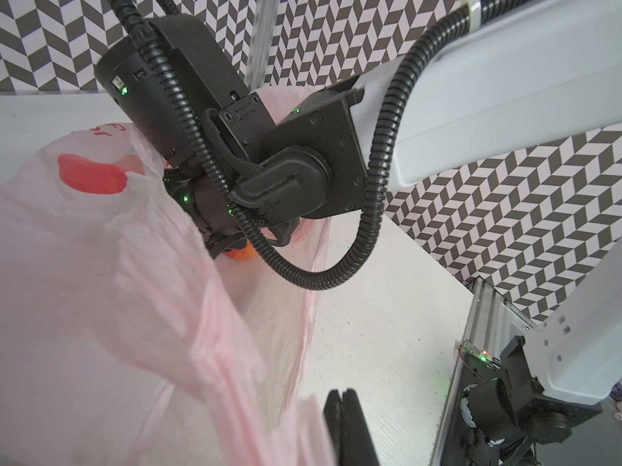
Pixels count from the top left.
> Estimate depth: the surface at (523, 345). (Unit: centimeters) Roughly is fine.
around 28 cm
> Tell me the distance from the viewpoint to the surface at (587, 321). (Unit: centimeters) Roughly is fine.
around 20 cm
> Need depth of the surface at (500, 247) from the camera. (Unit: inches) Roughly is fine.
around 21 in
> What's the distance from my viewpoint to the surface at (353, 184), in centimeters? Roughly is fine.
around 14 cm
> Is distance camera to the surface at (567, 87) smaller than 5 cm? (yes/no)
no
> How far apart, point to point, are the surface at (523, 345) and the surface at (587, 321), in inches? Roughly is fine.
around 4 in
